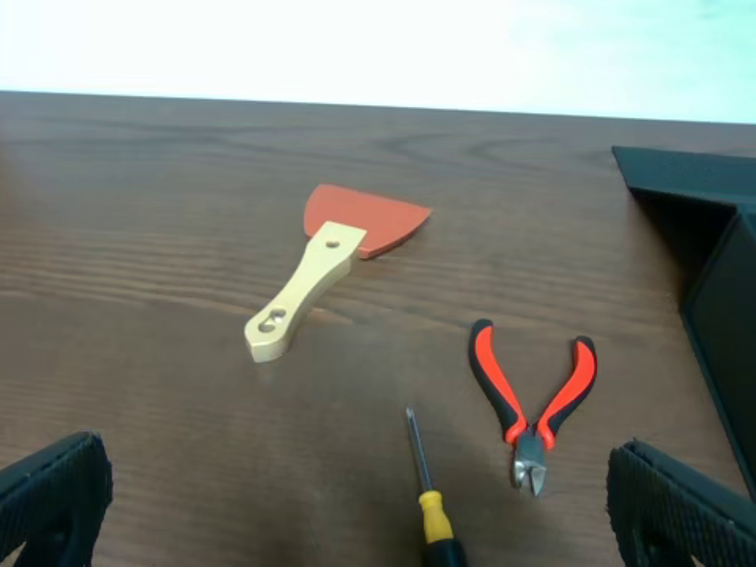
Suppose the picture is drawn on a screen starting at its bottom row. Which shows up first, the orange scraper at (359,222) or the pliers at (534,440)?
The pliers.
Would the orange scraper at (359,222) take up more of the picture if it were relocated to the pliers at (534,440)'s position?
Yes.
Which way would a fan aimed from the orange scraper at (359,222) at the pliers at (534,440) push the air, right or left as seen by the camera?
Right.
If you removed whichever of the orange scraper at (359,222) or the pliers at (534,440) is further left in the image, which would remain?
The pliers.
